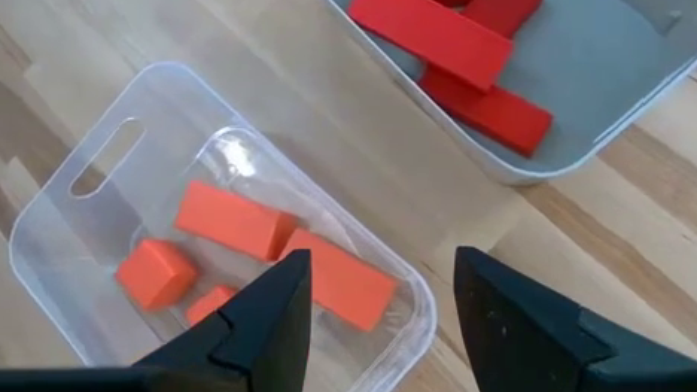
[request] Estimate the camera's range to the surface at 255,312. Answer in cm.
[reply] 7cm
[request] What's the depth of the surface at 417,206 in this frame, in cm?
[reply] 29cm
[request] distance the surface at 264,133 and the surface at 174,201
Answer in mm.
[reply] 77mm
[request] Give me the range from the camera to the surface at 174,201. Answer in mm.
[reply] 327mm
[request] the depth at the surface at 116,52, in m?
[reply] 0.36m
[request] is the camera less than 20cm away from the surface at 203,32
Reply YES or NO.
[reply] NO
